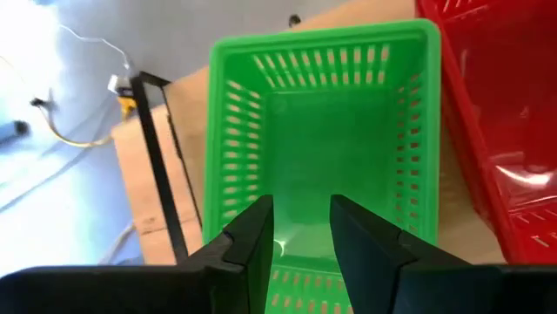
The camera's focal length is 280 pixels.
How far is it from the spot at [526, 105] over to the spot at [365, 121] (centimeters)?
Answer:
9.6 cm
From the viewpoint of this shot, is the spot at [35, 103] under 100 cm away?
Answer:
no
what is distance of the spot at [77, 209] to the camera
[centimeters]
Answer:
151.0 cm
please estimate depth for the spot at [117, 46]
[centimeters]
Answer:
148.3 cm
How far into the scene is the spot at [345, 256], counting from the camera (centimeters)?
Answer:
8.9 cm
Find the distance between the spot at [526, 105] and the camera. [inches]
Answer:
6.8 in
